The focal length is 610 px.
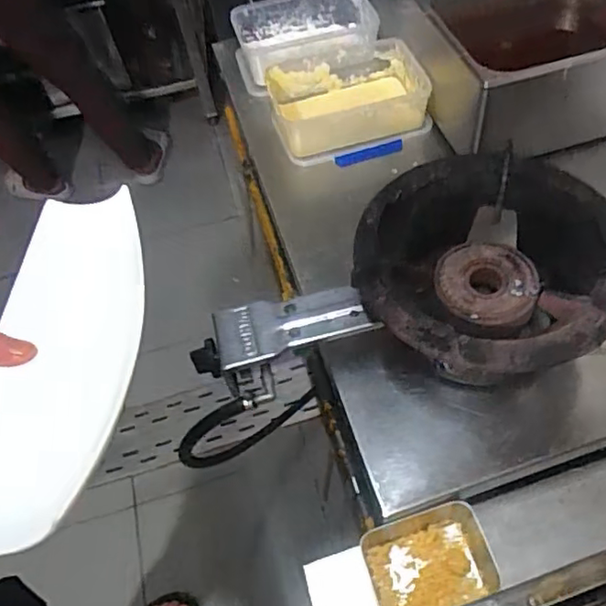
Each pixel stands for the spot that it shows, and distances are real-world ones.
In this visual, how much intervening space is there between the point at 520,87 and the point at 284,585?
1.06 m

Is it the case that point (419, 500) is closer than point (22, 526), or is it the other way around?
point (22, 526)

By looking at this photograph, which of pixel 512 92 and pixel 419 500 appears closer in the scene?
pixel 419 500

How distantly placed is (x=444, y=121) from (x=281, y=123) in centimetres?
27.7

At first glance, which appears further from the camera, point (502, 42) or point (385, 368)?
point (502, 42)

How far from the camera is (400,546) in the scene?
2.340ft

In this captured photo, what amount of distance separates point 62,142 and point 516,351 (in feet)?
5.87

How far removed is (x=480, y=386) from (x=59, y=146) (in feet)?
5.62

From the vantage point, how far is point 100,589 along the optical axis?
135.0 cm

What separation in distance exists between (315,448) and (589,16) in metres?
1.04

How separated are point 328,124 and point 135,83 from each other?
4.909 ft

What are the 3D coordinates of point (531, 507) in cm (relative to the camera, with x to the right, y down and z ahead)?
(28.2, 25.2, 73.2)

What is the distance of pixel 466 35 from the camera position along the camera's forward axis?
107.4cm

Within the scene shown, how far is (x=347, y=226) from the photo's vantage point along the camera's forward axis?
1.06m

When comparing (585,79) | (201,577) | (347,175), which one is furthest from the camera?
(201,577)

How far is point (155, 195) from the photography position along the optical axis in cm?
198.0

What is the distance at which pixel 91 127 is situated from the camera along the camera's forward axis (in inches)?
77.85

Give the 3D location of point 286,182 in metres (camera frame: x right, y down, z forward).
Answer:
(-0.028, -0.210, 1.066)

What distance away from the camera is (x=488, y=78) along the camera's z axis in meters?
0.83

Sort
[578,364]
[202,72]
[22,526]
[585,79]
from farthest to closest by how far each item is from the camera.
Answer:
[202,72] > [585,79] > [578,364] > [22,526]

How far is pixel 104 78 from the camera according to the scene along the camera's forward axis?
1919 mm

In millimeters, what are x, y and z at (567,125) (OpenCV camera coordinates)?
(405, -271, 906)

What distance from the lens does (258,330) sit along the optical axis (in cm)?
72.5
